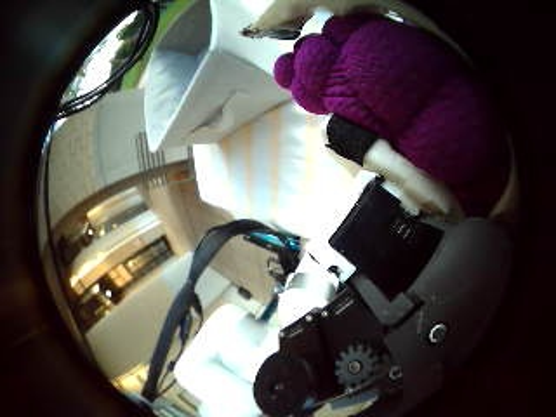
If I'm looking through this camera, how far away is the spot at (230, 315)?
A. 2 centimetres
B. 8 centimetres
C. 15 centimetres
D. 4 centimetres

C

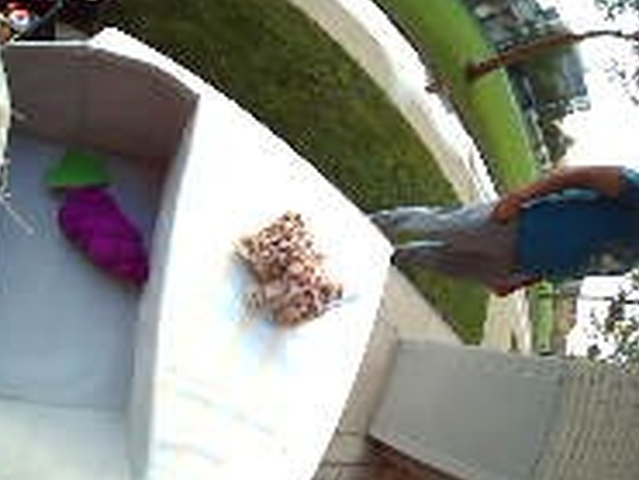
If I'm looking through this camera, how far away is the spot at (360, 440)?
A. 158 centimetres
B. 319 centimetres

A

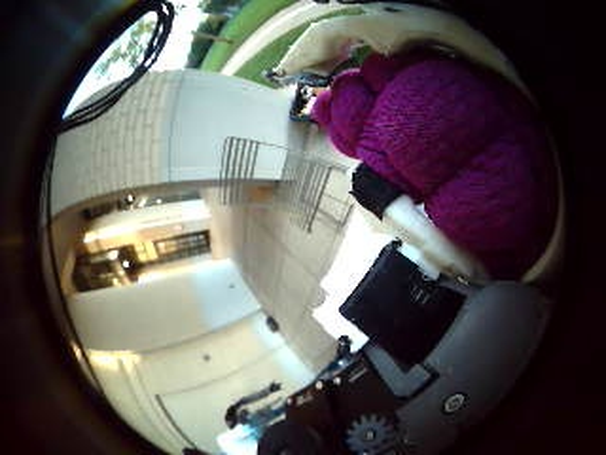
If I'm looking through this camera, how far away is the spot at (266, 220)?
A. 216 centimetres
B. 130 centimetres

A

